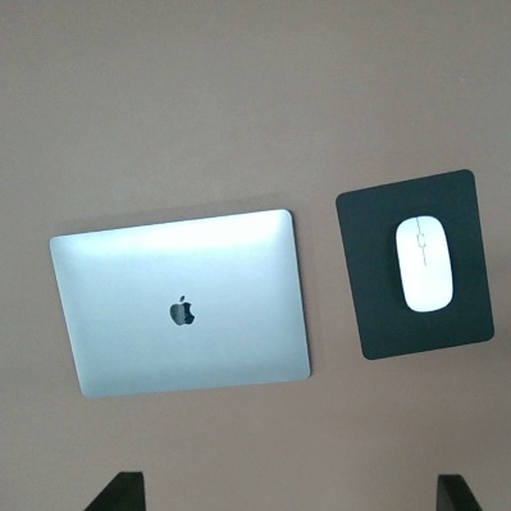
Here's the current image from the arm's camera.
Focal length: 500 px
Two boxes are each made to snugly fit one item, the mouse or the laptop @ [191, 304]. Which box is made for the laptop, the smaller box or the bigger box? The bigger box.
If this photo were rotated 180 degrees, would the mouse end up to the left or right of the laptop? Left.
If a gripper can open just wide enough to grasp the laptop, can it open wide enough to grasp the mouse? Yes.
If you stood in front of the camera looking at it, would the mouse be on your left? Yes.
